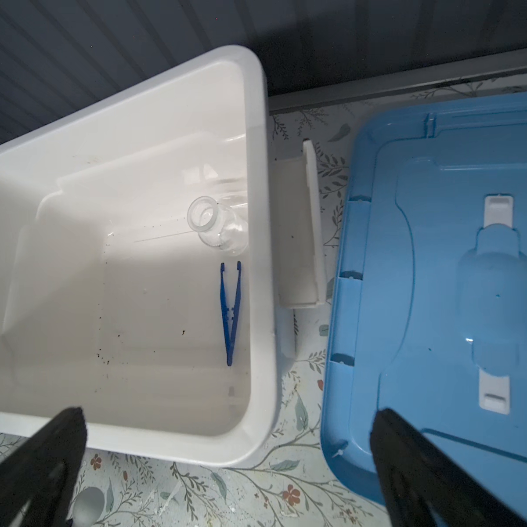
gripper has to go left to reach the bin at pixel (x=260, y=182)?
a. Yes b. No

b. No

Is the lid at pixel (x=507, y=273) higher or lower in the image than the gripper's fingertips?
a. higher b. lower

a. higher

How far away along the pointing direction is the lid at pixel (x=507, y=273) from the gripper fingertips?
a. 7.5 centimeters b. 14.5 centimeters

b. 14.5 centimeters

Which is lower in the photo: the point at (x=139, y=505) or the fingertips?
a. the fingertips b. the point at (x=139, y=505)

b. the point at (x=139, y=505)

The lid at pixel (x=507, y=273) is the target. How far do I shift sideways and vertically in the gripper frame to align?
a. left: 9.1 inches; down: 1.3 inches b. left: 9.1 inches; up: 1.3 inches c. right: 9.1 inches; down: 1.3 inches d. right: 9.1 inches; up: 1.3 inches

c. right: 9.1 inches; down: 1.3 inches

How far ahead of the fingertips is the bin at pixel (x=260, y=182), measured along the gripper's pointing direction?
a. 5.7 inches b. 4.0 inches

b. 4.0 inches

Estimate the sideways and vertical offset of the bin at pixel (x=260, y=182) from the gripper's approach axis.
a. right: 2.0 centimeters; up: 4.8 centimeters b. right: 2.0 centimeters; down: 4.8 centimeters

a. right: 2.0 centimeters; up: 4.8 centimeters

